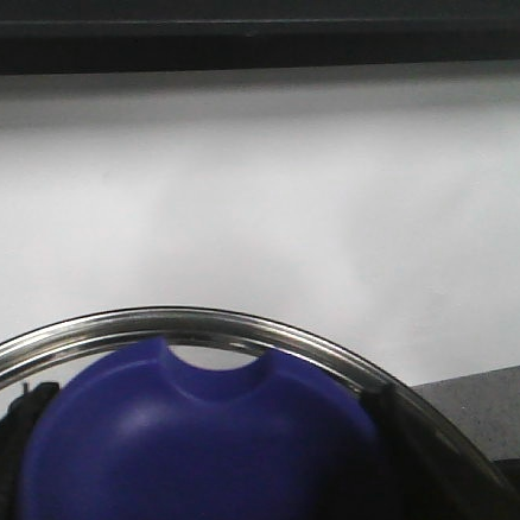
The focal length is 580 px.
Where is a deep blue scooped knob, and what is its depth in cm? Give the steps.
Location: (164, 463)
Edges: (25, 454), (384, 454)
Size in the image = 384 - 25 = 359 px
Physical size ≈ 5.5 cm
Distance from the camera = focal length × physical size / size in the image = 580 × 5.5 / 359 = 8.9 cm
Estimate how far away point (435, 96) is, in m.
0.392
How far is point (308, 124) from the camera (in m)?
0.372
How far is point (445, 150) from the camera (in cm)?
41.6
